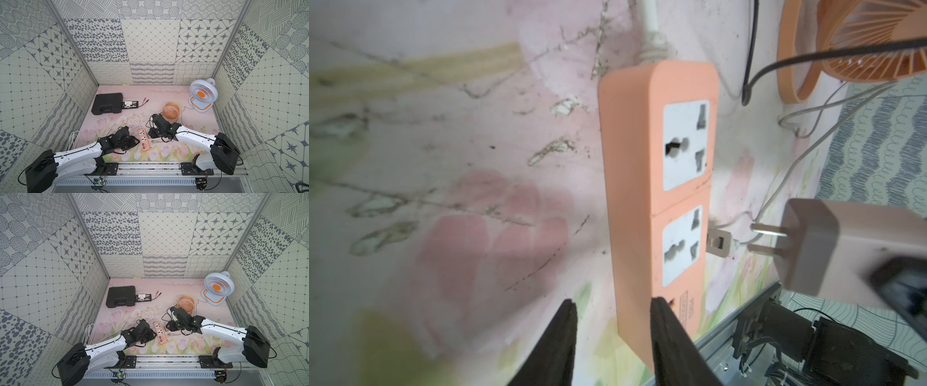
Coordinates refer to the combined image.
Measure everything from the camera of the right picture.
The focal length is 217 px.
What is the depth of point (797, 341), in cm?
31.5
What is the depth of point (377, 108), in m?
0.058
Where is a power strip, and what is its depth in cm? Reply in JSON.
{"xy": [630, 174], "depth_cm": 9.4}
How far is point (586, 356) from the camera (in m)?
0.131
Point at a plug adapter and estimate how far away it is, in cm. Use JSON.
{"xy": [831, 248], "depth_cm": 9.3}
